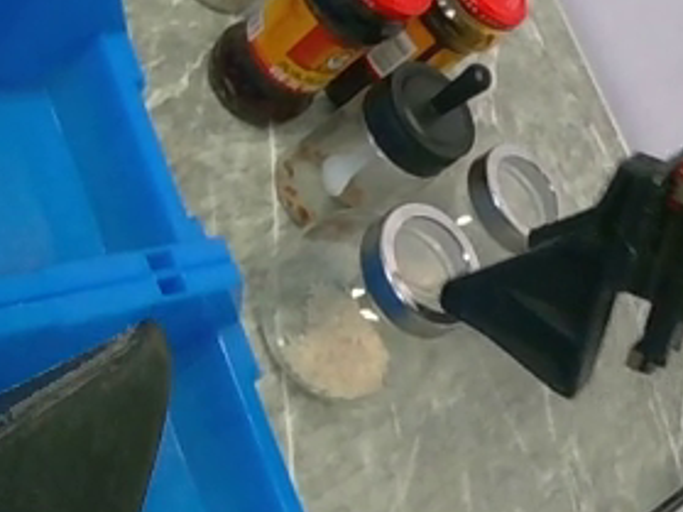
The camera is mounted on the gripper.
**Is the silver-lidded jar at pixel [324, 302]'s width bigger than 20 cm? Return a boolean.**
false

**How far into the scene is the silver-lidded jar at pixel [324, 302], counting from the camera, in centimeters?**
56.1

